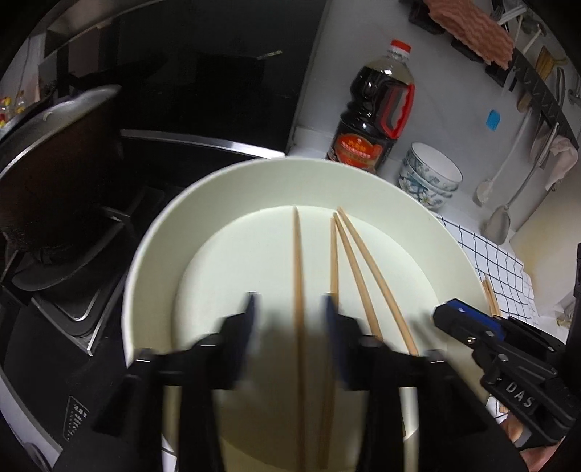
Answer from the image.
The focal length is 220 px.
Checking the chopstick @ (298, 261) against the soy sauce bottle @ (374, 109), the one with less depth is the chopstick.
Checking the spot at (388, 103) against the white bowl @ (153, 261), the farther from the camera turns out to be the spot at (388, 103).
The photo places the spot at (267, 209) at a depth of 235mm.
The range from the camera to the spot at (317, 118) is 383mm.
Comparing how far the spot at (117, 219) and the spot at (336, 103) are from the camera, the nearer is the spot at (117, 219).
